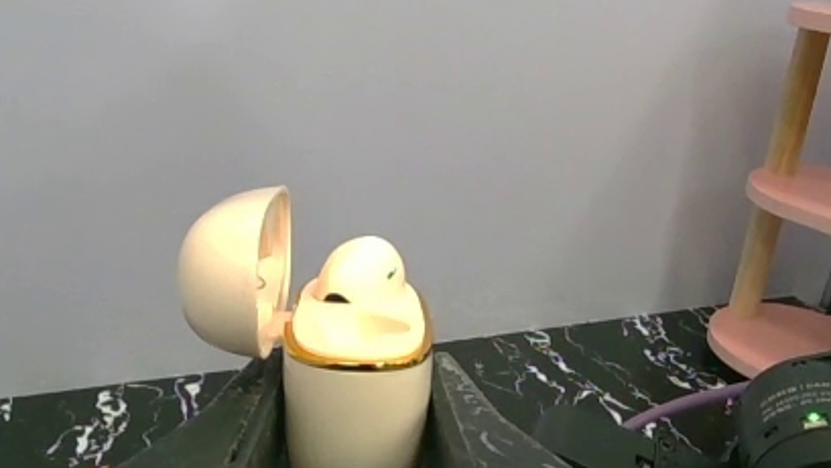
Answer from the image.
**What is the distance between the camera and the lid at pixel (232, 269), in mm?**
About 111 mm from the camera.

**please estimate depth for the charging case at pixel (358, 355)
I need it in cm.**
Roughly 11 cm.

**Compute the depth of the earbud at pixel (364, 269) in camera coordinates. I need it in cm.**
Maybe 12 cm.

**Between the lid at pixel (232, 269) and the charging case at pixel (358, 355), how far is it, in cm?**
Looks like 2 cm.

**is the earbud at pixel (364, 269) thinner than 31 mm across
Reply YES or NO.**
YES

